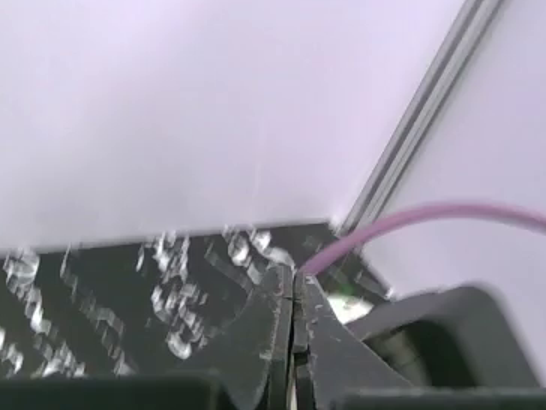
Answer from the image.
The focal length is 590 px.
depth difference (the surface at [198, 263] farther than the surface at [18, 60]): 19 cm.
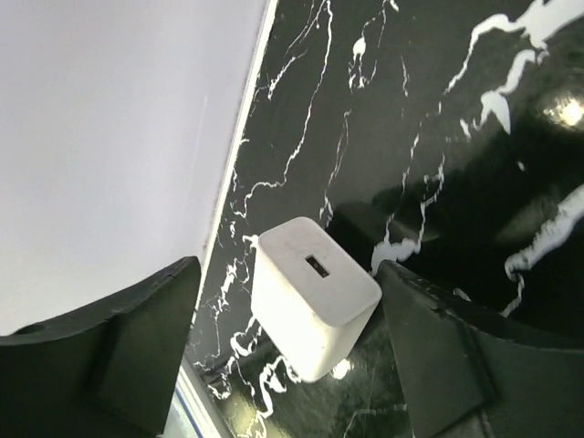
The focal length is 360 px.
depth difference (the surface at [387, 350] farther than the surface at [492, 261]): 5 cm.
